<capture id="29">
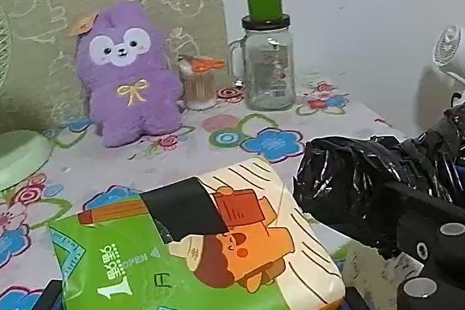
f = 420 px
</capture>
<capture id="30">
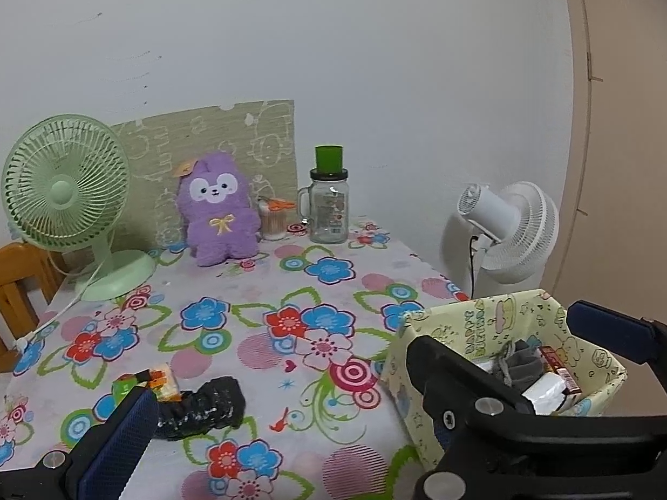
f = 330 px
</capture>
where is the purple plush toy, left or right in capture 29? left
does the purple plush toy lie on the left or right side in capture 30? left
